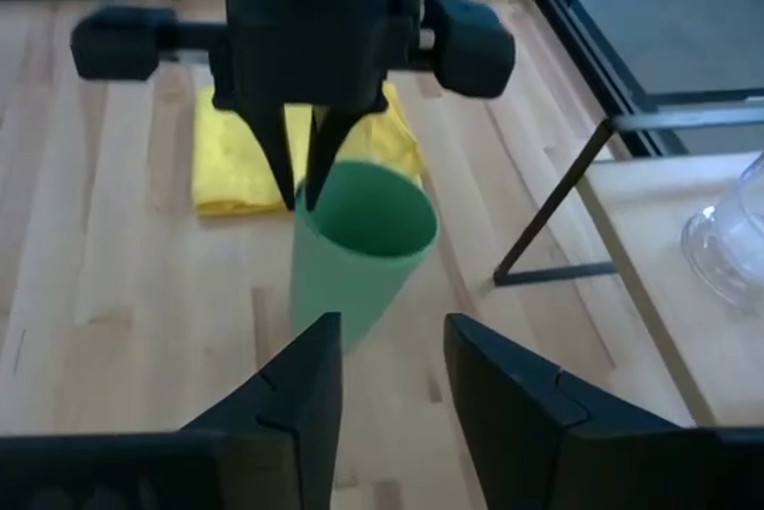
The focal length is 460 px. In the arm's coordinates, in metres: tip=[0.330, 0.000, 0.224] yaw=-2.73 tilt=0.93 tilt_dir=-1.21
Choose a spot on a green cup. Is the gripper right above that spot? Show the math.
Green cup: pixel (368, 233)
Going straight down, the gripper lands at: (354, 469)
Error right in the image ≈ 0.003 m
Error up in the image ≈ 0.139 m
Image right, in the arm's axes = (cos(yaw), sin(yaw)) = (cos(-2.73), sin(-2.73)) = (-0.916, -0.400)
Image up, in the arm's axes = (-sin(yaw), cos(yaw)) = (0.400, -0.916)
Move = error right × image right + error up × image up = 0.003 × (-0.916, -0.400) + 0.139 × (0.400, -0.916) = (0.053, -0.129) m
Goal = tip + move = (0.330, 0.000) + (0.053, -0.129) = (0.383, -0.129) m
Distance to move = √(0.053² + (-0.129)²) = 0.139 m
Lined up (within 0.02 m)? 0.139 ≥ 0.02, so no
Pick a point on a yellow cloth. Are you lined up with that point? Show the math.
Yellow cloth: pixel (232, 186)
Going straight down, the gripper lands at: (354, 469)
Error right in the image ≈ -0.113 m
Error up in the image ≈ 0.226 m
Image right, in the arm's axes = (cos(yaw), sin(yaw)) = (cos(-2.73), sin(-2.73)) = (-0.916, -0.400)
Image up, in the arm's axes = (-sin(yaw), cos(yaw)) = (0.400, -0.916)
Move = error right × image right + error up × image up = -0.113 × (-0.916, -0.400) + 0.226 × (0.400, -0.916) = (0.194, -0.162) m
Goal = tip + move = (0.330, 0.000) + (0.194, -0.162) = (0.524, -0.162) m
Distance to move = √(0.194² + (-0.162)²) = 0.253 m
Lined up (within 0.02 m)? 0.253 ≥ 0.02, so no
